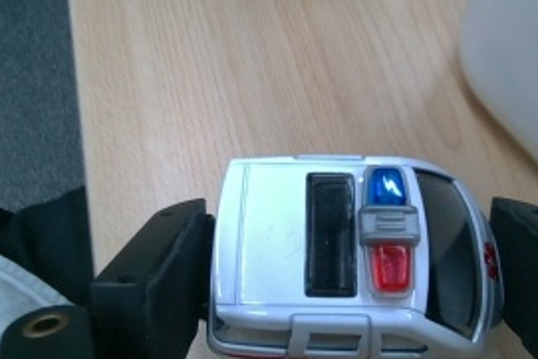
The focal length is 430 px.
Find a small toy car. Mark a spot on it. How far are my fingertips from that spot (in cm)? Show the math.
Where the fingertips would meet: pixel (343, 219), depth ≈ 11.2 cm
Small toy car: pixel (358, 282), depth ≈ 7.9 cm
Ahead = object depth - fingertip depth = 7.9 - 11.2 = -3.3 cm
Right of the fingertips ≈ 0.0 cm
Down from the fingertips ≈ 1.0 cm
Straight-line distance = √(ahead² + right² + down²) = √((-3.3)² + 0.0² + 1.0²) = 3.4 cm
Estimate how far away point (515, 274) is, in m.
0.088
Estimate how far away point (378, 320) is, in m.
0.076
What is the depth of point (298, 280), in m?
0.079
